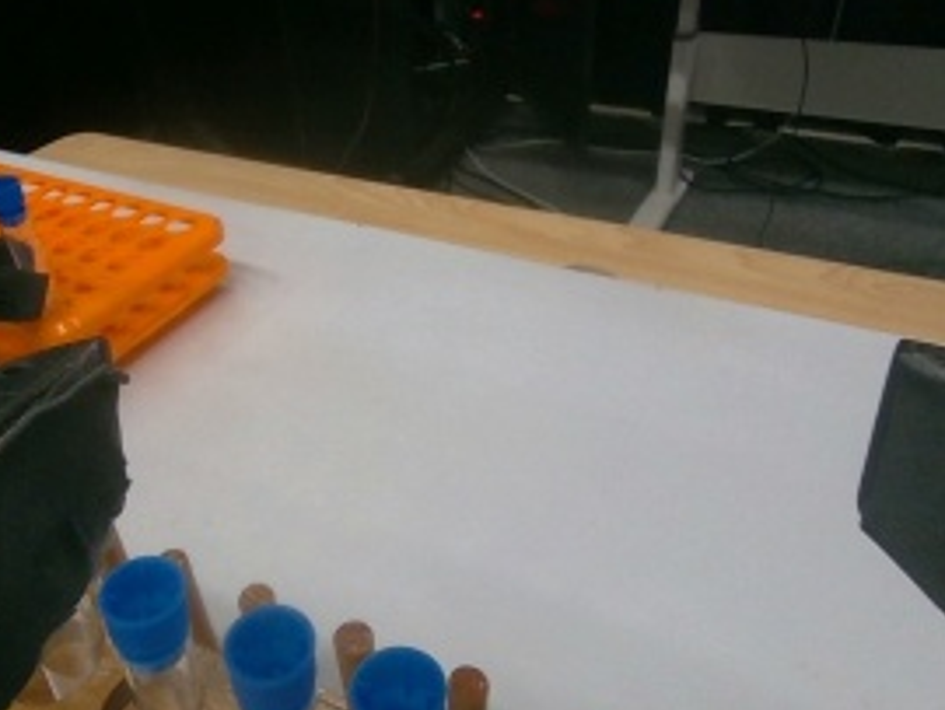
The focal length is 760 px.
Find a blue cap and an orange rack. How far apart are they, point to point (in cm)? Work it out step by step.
Blue cap: pixel (271, 634), depth ≈ 13.6 cm
Orange rack: pixel (138, 264), depth ≈ 40.2 cm
Difference in the image plane ≈ 14.8 cm
Depth difference = 40.2 − 13.6 = 26.6 cm
Distance = √(difference in the image plane² + depth difference²) = √(14.8² + 26.6²) = 30.4 cm
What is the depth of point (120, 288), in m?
0.39
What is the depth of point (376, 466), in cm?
33.8
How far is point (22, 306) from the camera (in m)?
0.35
